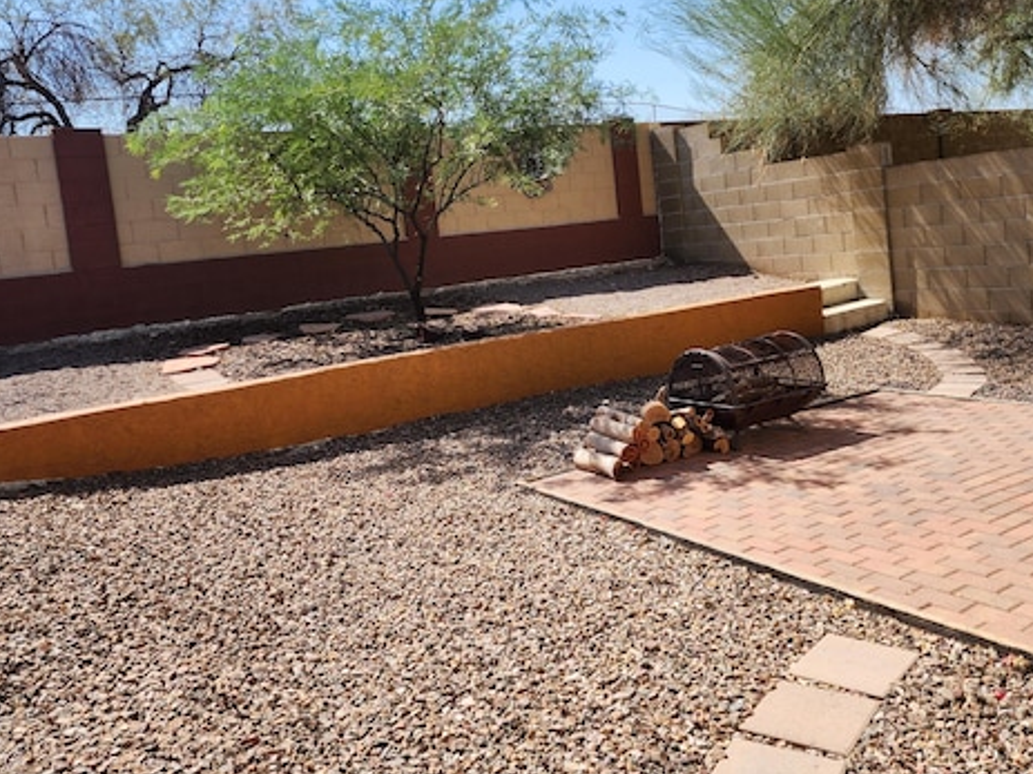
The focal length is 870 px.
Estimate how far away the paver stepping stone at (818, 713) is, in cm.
248.4
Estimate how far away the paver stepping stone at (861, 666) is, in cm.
273.6
